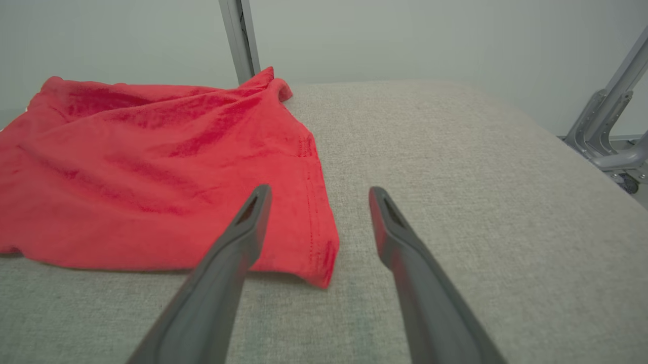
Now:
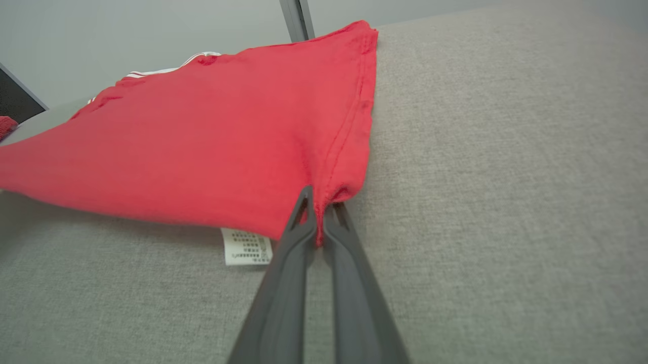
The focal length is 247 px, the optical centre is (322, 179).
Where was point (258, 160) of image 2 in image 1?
[173, 229]
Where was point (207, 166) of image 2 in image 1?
[111, 233]
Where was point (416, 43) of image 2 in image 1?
[350, 110]
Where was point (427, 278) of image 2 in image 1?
out of view
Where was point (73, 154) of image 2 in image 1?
out of view
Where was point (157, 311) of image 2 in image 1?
out of view
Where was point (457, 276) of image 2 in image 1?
out of view
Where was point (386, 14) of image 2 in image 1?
[331, 68]
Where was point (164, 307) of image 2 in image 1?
out of view
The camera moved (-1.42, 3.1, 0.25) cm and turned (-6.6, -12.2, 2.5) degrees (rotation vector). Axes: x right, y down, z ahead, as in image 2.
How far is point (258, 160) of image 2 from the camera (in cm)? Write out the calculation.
Same point in image 1: (173, 229)
Lens distortion: small
Corrected for the turn = (173, 229) rotated by (6.6, 12.2, -2.5) degrees = (241, 201)
Shift in y = 201 - 160 = 41 px
Pixels from centre = 201 - 179 = 22 px
Depth = (focal length * move down - pixels from centre * move ahead) / shift = (247 * 3.1 - 22 * 0.25) / 41 = (765.7 - 5.5) / 41 = 760.2 / 41 = 18.5 cm
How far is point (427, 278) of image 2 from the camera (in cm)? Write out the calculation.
Same point in image 1: out of view, so can't triangulate
Estimated depth ≈ 11.5 cm
